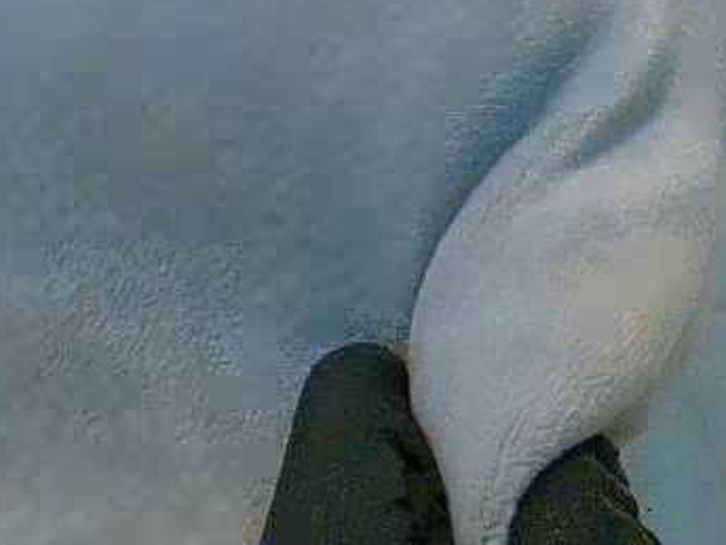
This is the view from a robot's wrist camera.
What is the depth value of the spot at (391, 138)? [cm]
Approximately 10.1 centimeters.

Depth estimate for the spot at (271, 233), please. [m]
Its depth is about 0.098 meters.

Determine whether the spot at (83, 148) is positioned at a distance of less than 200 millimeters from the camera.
yes

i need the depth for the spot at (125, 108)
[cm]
The spot at (125, 108) sits about 9.4 centimeters away.

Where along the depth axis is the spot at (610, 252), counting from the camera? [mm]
Looks like 88 millimeters.

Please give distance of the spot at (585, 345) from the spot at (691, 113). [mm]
They're about 44 millimeters apart.

